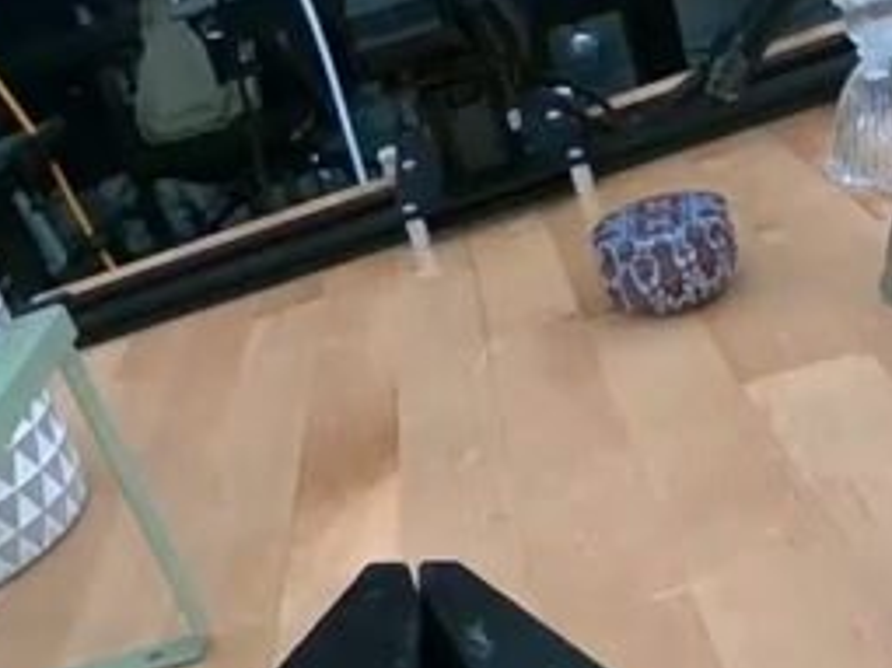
Is the purple holder at pixel x=666, y=250 too wide for fingers limited to a 10 centimeters opening?
A. Yes
B. No
B
With the purple holder at pixel x=666, y=250 as the fixed target, is the white patterned pot at pixel x=22, y=512 moved down or up in the image?
A. up
B. down
A
Which way, left or right, should the white patterned pot at pixel x=22, y=512 be dragged across the image to reach the purple holder at pixel x=666, y=250?
A. left
B. right
B
